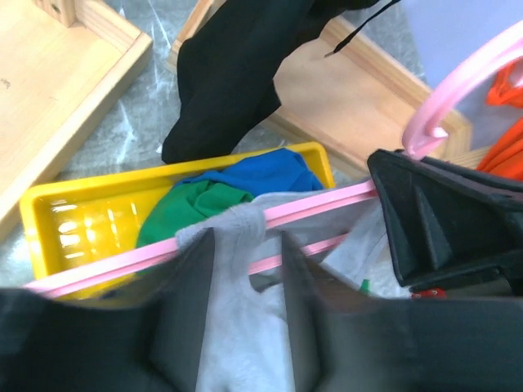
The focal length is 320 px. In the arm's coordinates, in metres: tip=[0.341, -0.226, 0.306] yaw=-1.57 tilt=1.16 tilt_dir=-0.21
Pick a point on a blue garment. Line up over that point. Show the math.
Blue garment: pixel (280, 171)
Spot straight below the gripper: (235, 239)
Offset right in the image ≈ 0.125 m
Offset up in the image ≈ 0.106 m
Image right, in the arm's axes = (cos(yaw), sin(yaw)) = (cos(-1.57), sin(-1.57)) = (0.001, -1.000)
Image up, in the arm's axes = (-sin(yaw), cos(yaw)) = (1.000, 0.001)
Move = offset right × image right + offset up × image up = 0.125 × (0.001, -1.000) + 0.106 × (1.000, 0.001) = (0.106, -0.125) m
New position = tip + move = (0.341, -0.226) + (0.106, -0.125) = (0.447, -0.351) m
Length of the move = √(0.106² + (-0.125)²) = 0.164 m
Already lined up (within 0.02 m)? 0.164 ≥ 0.02, so no
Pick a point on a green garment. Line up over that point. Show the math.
Green garment: pixel (189, 203)
Spot straight below the gripper: (235, 239)
Offset right in the image ≈ 0.023 m, after correcting for the viewing angle (in raw pixels, the point is left of the landing spot)
Offset up in the image ≈ 0.060 m
Image right, in the arm's axes = (cos(yaw), sin(yaw)) = (cos(-1.57), sin(-1.57)) = (0.001, -1.000)
Image up, in the arm's axes = (-sin(yaw), cos(yaw)) = (1.000, 0.001)
Move = offset right × image right + offset up × image up = 0.023 × (0.001, -1.000) + 0.060 × (1.000, 0.001) = (0.060, -0.023) m
New position = tip + move = (0.341, -0.226) + (0.060, -0.023) = (0.401, -0.249) m
Length of the move = √(0.060² + (-0.023)²) = 0.064 m
Already lined up (within 0.02 m)? 0.064 ≥ 0.02, so no
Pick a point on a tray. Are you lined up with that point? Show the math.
Tray: pixel (73, 55)
Spot straight below the gripper: (235, 239)
Offset right in the image ≈ -0.122 m
Offset up in the image ≈ 0.245 m
Image right, in the arm's axes = (cos(yaw), sin(yaw)) = (cos(-1.57), sin(-1.57)) = (0.001, -1.000)
Image up, in the arm's axes = (-sin(yaw), cos(yaw)) = (1.000, 0.001)
Move = offset right × image right + offset up × image up = -0.122 × (0.001, -1.000) + 0.245 × (1.000, 0.001) = (0.245, 0.122) m
New position = tip + move = (0.341, -0.226) + (0.245, 0.122) = (0.586, -0.104) m
Length of the move = √(0.245² + 0.122²) = 0.274 m
Lined up (within 0.02 m)? 0.274 ≥ 0.02, so no
